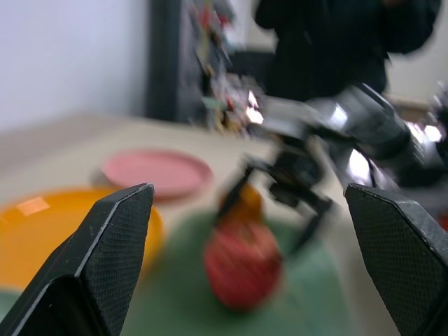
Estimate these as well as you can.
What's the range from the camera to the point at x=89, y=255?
around 58 millimetres
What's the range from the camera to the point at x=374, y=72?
around 911 millimetres
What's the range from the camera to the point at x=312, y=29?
around 896 millimetres
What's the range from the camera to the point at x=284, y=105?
around 236 millimetres
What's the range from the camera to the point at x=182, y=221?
around 385 millimetres
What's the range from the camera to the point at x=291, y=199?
around 285 millimetres
